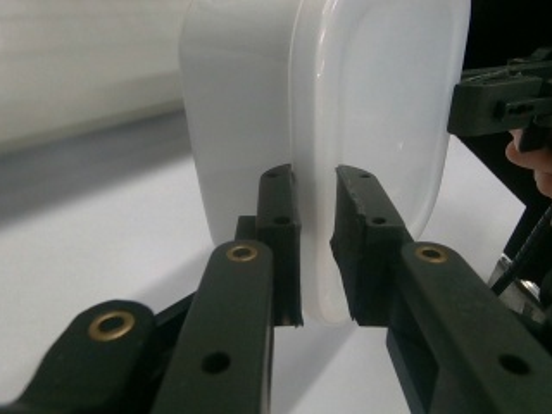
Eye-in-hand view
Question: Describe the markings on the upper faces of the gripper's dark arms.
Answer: They have round holes, some of them lined with brass-coloured rings.

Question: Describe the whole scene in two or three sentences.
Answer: A black two-fingered gripper is closed around the rim of a whitish plastic container that stands on its side on a pale surface. Another black mechanical part touches the container from the right, with part of a person's hand visible beside it. The background is pale on the left and dark on the right.

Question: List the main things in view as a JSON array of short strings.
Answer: ["black gripper", "whitish plastic container", "pale surface", "black mechanical part at right", "part of a hand"]

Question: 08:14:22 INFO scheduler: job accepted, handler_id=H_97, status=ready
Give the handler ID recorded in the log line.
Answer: H_97

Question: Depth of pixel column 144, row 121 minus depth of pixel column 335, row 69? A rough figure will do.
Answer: 188 millimeters.

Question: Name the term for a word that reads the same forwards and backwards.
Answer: A palindrome

